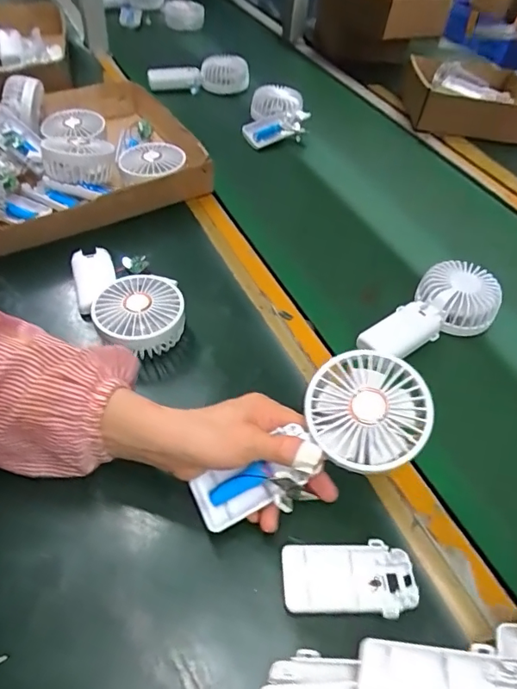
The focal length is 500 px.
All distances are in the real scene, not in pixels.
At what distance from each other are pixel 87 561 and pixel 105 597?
1.16 inches

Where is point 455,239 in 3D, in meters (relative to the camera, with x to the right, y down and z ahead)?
(0.322, -0.171, 0.811)

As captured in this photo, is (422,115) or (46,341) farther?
(422,115)

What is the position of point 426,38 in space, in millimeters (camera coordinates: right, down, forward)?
(378, -691, 1121)

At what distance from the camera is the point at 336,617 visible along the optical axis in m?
0.339

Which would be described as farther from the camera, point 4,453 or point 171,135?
point 171,135

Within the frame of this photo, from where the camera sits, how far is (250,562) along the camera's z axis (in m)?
0.371

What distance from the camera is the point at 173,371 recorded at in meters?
0.489

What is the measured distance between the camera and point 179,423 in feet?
1.152

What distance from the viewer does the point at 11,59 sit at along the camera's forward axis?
3.063 ft

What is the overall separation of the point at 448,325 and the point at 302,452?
28.6 cm

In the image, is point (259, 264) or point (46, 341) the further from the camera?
point (259, 264)

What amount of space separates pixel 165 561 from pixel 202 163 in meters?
0.492

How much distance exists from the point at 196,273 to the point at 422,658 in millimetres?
424

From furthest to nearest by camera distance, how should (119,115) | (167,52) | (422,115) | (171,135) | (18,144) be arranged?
(167,52) > (422,115) > (119,115) > (171,135) > (18,144)

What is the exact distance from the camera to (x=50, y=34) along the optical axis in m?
1.060

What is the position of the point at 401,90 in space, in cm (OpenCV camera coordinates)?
(27.6, -49.1, 96.1)

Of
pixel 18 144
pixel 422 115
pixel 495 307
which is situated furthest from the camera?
pixel 422 115

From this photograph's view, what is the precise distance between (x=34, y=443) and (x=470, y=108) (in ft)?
2.864

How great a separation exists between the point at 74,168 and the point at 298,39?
84.3cm

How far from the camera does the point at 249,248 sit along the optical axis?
2.032ft

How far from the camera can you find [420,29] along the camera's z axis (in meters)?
1.075

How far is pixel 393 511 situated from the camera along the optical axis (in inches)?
15.65
